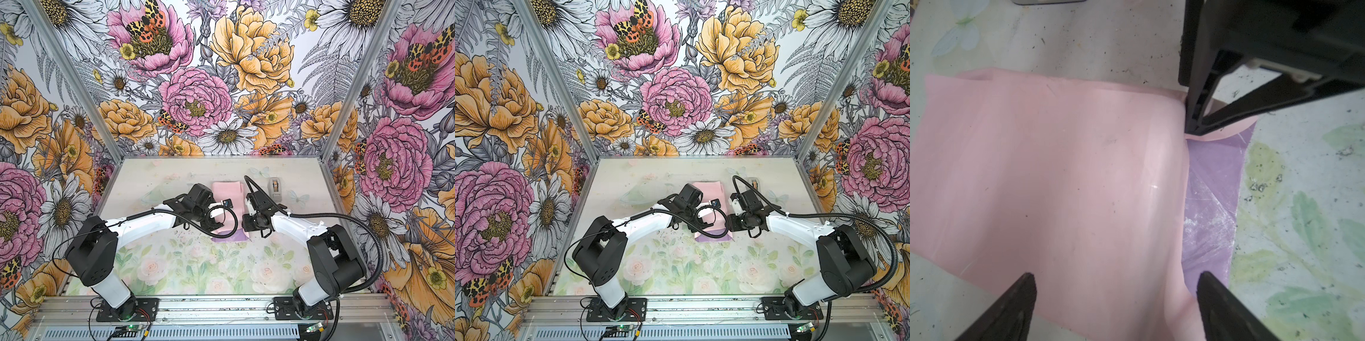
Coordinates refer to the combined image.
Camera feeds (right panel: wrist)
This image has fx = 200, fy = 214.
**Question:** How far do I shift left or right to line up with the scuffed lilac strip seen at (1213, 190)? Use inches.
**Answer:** 3.4 in right

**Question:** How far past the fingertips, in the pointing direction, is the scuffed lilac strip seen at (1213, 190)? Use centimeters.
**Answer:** about 8.7 cm

